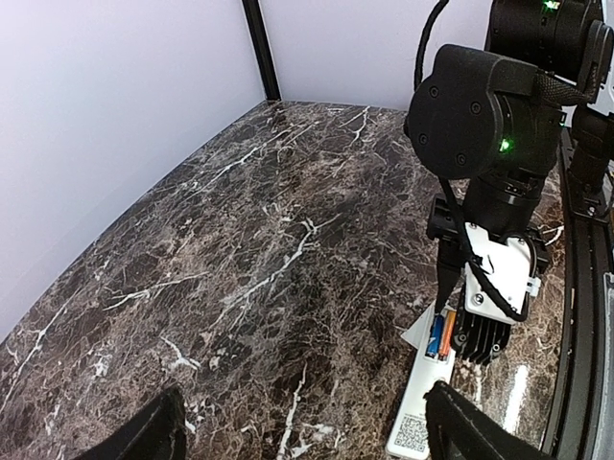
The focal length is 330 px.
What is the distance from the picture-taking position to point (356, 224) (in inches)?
16.99

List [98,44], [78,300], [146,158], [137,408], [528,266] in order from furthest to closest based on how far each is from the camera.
1. [146,158]
2. [98,44]
3. [78,300]
4. [137,408]
5. [528,266]

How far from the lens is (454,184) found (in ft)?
1.489

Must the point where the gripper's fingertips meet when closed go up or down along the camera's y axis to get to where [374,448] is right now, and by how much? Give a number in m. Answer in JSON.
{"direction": "down", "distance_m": 0.131}

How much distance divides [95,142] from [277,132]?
0.371m

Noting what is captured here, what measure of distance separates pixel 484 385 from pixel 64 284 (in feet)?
2.007

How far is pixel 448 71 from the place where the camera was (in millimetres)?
140

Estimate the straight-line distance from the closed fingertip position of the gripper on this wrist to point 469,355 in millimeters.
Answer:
123

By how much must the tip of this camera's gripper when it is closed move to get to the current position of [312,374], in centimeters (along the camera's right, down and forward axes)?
(1.0, 8.4, 20.5)

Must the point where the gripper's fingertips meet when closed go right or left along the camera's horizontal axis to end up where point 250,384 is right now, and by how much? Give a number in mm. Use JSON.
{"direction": "left", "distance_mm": 50}

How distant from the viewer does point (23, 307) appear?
443 mm

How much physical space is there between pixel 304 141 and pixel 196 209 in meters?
0.246

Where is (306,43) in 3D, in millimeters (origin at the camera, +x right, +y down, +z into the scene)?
(19, -483, 754)

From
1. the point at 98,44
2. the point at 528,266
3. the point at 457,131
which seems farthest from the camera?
the point at 98,44

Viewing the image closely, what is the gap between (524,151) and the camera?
0.150m

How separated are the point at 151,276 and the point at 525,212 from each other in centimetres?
44.8

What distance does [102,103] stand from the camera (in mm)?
507

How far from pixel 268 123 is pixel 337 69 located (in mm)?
236

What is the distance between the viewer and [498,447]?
53mm

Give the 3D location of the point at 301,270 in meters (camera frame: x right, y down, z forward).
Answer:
(0.003, 0.047, 0.393)

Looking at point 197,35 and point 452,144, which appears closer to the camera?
point 452,144

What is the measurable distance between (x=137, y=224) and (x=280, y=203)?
26.3 centimetres

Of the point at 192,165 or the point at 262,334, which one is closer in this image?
the point at 262,334

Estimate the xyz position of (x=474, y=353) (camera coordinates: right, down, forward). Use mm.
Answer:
(103, 72, 166)

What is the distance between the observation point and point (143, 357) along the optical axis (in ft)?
1.112

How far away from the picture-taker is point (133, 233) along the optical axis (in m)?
0.519

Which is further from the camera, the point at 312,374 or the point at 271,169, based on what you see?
the point at 271,169
